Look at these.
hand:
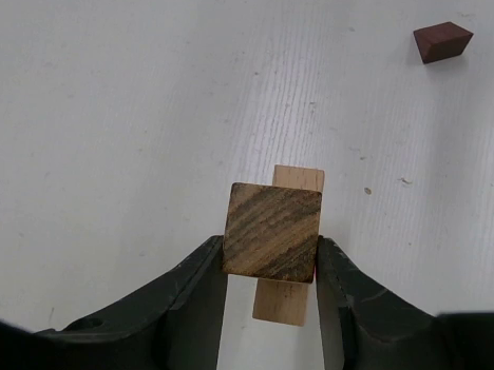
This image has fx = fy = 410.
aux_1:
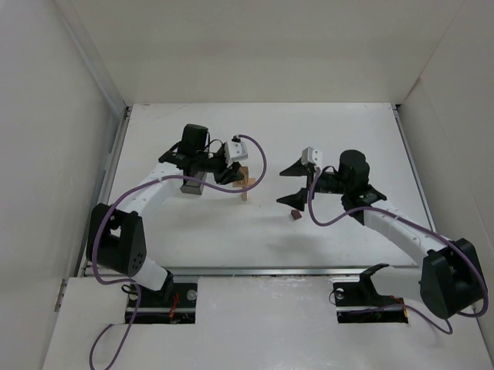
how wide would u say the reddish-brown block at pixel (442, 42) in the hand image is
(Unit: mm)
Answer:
25 mm
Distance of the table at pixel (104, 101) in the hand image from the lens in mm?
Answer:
331 mm
